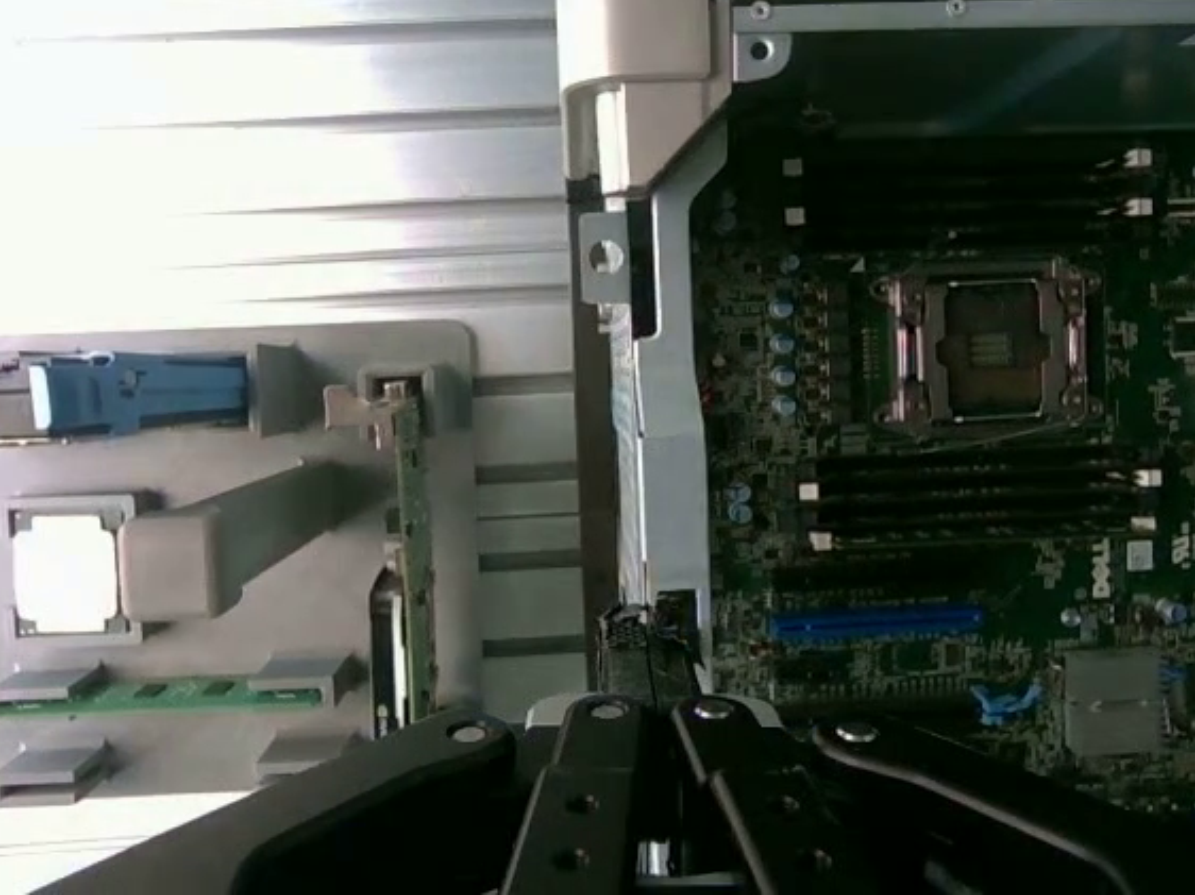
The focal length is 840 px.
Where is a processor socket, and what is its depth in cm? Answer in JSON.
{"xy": [987, 336], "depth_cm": 36.0}
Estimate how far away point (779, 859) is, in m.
0.076
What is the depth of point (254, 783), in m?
0.374
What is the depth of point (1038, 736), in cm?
37.0
